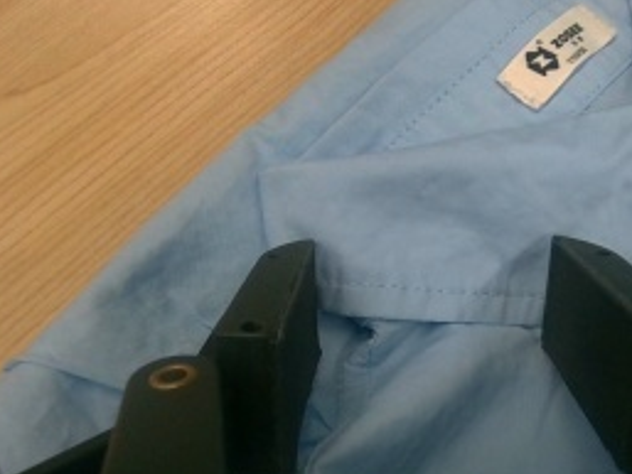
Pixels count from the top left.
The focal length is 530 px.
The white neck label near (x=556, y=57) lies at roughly 114 mm from the camera.
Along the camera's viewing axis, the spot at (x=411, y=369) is 89 mm out.
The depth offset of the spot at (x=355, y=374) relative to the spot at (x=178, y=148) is -45 mm.
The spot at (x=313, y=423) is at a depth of 92 mm.
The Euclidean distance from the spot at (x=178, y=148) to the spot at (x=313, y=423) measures 79 mm.
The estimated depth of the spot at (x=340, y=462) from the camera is 84 mm.
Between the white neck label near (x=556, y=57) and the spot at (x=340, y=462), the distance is 96 mm.
